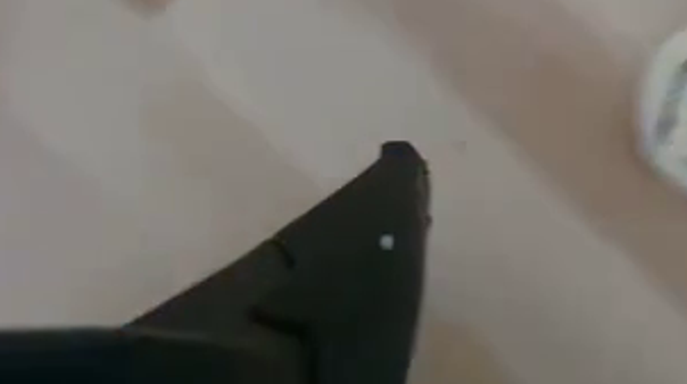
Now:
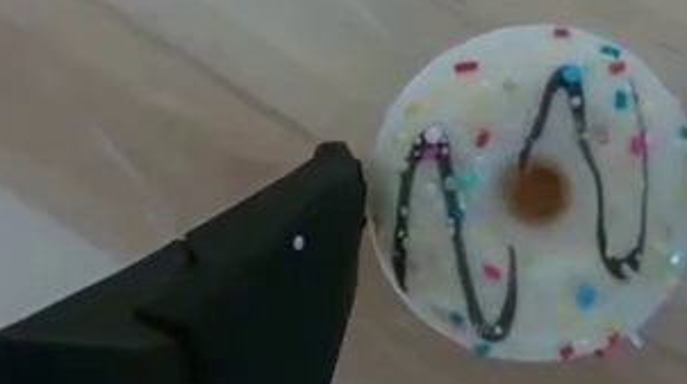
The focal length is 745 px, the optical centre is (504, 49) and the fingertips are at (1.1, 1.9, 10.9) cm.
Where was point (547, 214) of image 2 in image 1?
out of view
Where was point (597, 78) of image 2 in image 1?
out of view
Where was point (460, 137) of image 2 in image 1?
out of view
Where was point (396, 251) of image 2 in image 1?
[662, 118]
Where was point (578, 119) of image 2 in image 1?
out of view
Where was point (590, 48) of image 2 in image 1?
out of view
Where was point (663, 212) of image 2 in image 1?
out of view
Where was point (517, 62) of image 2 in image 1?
out of view
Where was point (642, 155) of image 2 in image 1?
out of view
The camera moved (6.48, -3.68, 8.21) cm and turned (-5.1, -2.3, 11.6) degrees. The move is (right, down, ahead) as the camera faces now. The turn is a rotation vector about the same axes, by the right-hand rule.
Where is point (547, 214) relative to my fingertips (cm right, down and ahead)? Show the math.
Same point in image 1: out of view, so can't triangulate
Depth by eye ~ 10.5 cm
Right of the camera = (x - centre x) * depth / focal length = (547 - 504) * 10.5 / 745 = 0.6 cm
Down from the camera = (y - centre y) * depth / focal length = (214 - 49) * 10.5 / 745 = 2.3 cm
From the fingertips = (right, down, depth) - fingertips = (0.6, 2.3, 10.5) - (1.1, 1.9, 10.9) = (-0.5, 0.4, -0.4) cm
Between the fingers? yes
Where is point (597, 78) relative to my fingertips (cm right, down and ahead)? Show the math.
Same point in image 1: out of view, so can't triangulate
Depth by eye ~ 10.6 cm
Right of the camera = (x - centre x) * depth / focal length = (597 - 504) * 10.6 / 745 = 1.3 cm
Down from the camera = (y - centre y) * depth / focal length = (78 - 49) * 10.6 / 745 = 0.4 cm
From the fingertips = (right, down, depth) - fingertips = (1.3, 0.4, 10.6) - (1.1, 1.9, 10.9) = (0.2, -1.5, -0.3) cm
Between the fingers? maybe
